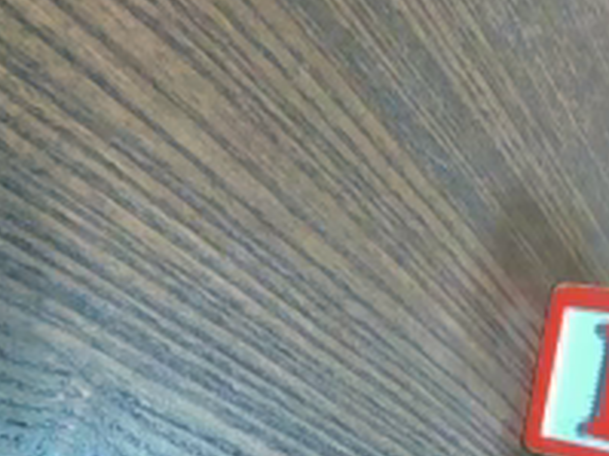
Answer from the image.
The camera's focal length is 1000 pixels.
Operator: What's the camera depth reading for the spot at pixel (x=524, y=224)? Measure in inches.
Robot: 6.7 inches
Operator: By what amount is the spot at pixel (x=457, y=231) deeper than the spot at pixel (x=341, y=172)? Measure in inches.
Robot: 1.0 inches
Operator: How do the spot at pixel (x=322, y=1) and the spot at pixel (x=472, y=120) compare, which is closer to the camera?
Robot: The spot at pixel (x=322, y=1)
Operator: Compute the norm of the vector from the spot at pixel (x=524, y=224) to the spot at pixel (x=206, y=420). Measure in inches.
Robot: 3.1 inches
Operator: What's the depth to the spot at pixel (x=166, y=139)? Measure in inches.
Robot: 4.0 inches
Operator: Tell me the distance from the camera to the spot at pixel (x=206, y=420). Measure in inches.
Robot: 4.3 inches
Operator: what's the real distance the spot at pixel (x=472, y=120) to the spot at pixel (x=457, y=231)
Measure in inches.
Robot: 0.6 inches
